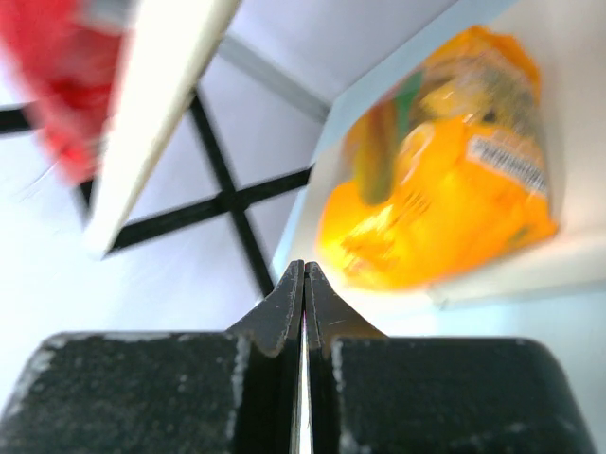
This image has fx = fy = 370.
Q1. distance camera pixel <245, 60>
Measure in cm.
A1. About 64.2 cm.

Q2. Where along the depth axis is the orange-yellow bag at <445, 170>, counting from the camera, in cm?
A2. Estimated at 17.0 cm.

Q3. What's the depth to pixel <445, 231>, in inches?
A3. 7.1 in or so.

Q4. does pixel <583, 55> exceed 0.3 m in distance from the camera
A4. No.

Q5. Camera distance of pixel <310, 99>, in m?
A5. 0.692 m from the camera.

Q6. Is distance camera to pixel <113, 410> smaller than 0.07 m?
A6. Yes.

